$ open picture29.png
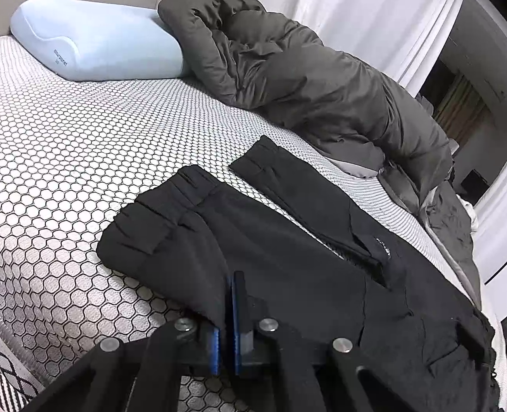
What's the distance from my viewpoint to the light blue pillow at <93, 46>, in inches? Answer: 10.3 inches
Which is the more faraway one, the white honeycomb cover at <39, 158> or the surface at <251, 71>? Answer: the surface at <251, 71>
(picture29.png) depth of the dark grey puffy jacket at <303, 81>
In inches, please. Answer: 18.7 inches
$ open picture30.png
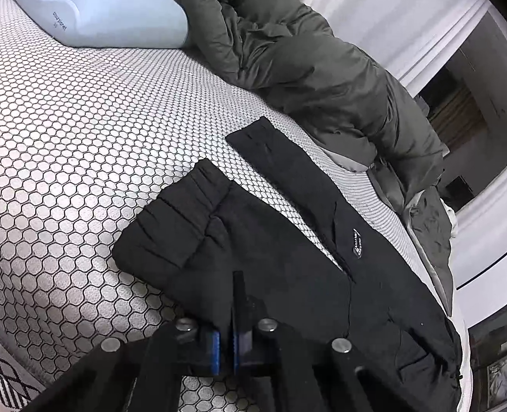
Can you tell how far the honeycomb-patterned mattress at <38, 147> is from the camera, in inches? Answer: 4.7 inches
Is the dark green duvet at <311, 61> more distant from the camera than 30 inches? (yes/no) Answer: no
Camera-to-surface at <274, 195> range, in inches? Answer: 11.5 inches
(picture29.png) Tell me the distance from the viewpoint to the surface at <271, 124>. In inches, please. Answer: 20.7 inches
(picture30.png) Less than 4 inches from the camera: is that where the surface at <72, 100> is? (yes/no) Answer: no
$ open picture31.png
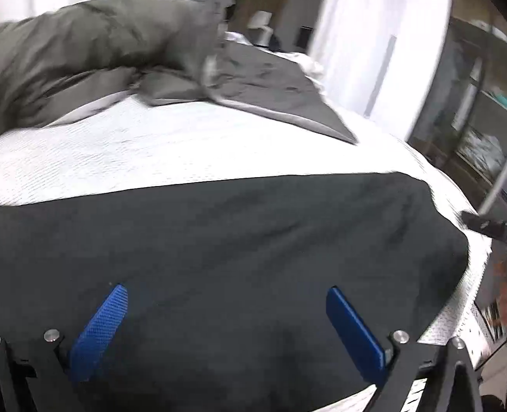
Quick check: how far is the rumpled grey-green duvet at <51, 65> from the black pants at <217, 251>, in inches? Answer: 22.3 inches
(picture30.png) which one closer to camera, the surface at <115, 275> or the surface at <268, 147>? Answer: the surface at <115, 275>
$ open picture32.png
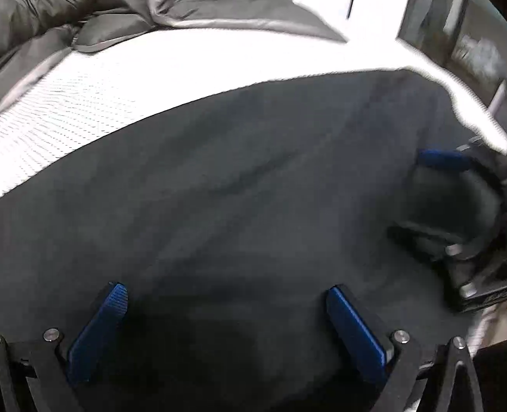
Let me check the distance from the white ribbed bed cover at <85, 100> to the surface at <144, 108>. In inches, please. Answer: 4.5 inches
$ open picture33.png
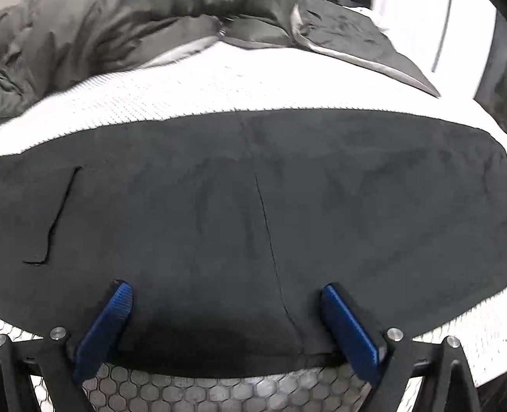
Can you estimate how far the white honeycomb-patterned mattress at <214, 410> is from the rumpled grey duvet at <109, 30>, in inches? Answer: 24.0 inches
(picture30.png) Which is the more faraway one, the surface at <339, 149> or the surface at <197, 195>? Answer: the surface at <339, 149>
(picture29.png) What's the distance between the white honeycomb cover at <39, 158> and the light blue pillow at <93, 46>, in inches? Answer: 11.0 inches
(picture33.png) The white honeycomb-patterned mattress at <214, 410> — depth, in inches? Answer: 3.5 inches
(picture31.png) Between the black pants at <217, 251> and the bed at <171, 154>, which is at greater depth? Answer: the bed
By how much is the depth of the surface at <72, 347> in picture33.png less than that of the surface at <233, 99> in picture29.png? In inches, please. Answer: 17.6 inches
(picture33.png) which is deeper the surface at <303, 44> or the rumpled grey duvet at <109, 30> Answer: the surface at <303, 44>
